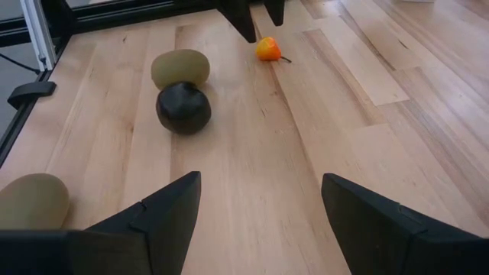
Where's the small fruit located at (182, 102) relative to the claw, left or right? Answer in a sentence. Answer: To line up with the small fruit located at (182, 102), the gripper must shift left.
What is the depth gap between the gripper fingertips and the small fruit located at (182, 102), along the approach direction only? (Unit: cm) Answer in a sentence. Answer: The along-axis distance from the fingertips to the small fruit located at (182, 102) works out to 14.9 cm.
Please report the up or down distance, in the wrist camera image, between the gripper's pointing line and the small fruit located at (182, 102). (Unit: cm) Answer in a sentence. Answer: Viewed through the wrist-mounted camera, the small fruit located at (182, 102) is displaced vertically from the gripper's boresight by 0.3 cm up.
